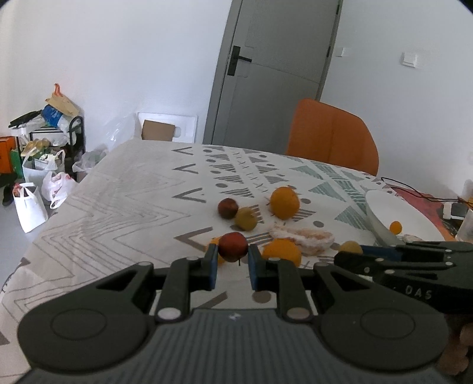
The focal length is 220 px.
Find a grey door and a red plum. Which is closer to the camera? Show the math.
Grey door: pixel (275, 68), depth ~ 146.3 cm
Red plum: pixel (233, 246), depth ~ 15.3 cm
Compare the depths: 15.3 < 146.3
Closer: red plum
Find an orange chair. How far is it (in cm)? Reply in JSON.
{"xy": [331, 139], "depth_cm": 82.7}
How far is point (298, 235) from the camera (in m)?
0.244
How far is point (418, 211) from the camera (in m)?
0.350
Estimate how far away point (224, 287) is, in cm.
18.6
